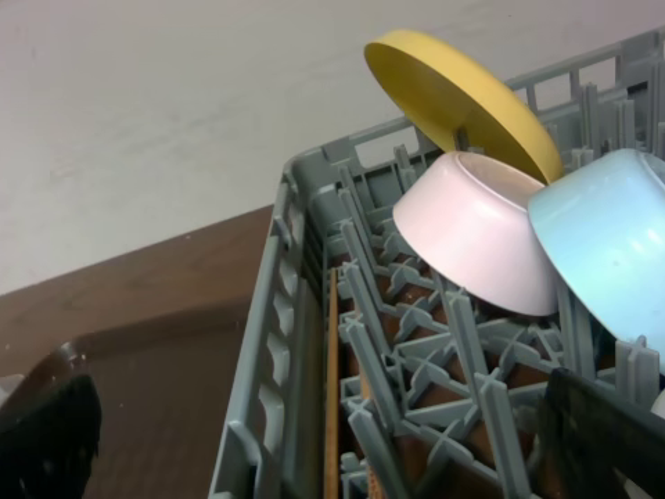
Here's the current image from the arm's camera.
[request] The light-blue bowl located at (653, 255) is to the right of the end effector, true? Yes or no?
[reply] yes
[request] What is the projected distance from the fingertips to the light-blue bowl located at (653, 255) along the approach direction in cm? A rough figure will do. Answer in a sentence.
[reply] That'd be 9 cm.
